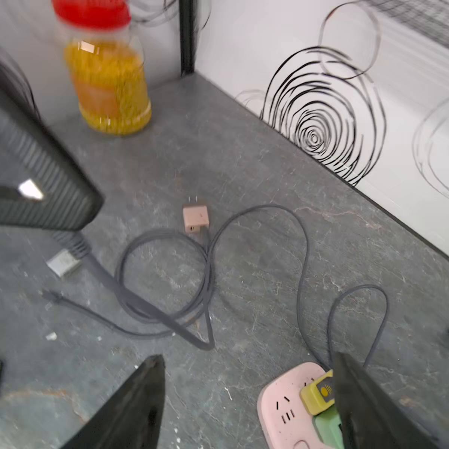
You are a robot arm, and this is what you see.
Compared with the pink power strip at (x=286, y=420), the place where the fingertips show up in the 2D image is higher.
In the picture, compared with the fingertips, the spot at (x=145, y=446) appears lower.
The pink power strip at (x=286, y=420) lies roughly 25.7cm from the fingertips.
